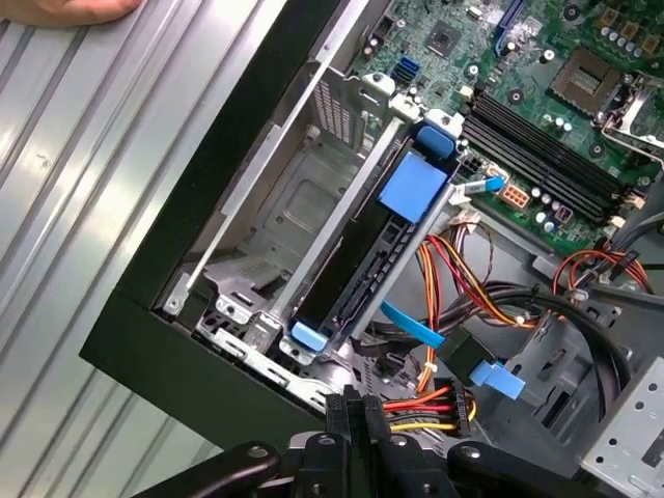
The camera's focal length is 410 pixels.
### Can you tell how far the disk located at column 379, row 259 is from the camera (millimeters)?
192 millimetres

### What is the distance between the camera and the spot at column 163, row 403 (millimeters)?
179 millimetres

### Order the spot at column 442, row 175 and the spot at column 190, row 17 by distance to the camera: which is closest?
The spot at column 442, row 175

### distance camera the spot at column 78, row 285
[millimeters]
358 millimetres

